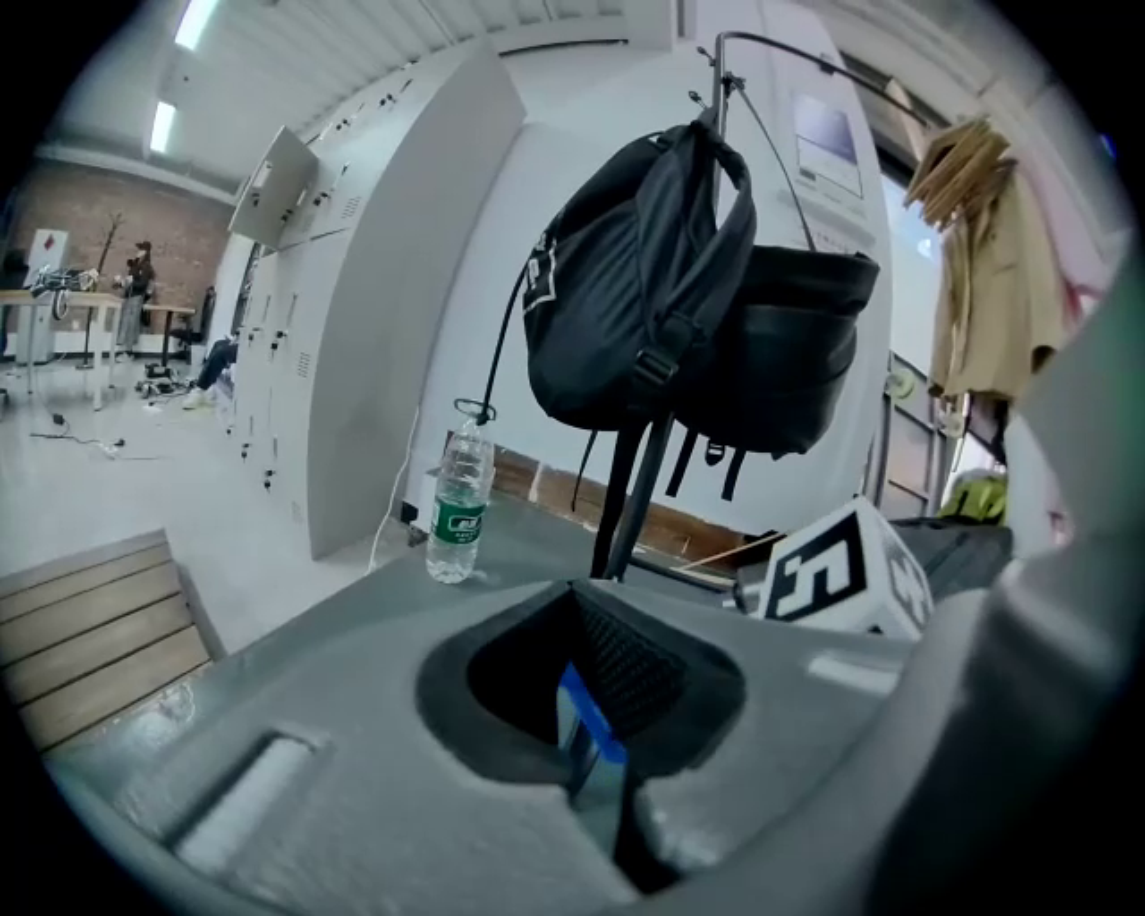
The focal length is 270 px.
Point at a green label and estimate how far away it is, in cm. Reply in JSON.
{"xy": [455, 523], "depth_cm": 41.0}
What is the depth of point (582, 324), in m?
0.255
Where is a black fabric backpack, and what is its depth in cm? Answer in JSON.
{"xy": [657, 315], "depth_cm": 19.3}
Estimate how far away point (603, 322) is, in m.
0.241
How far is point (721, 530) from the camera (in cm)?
77.6
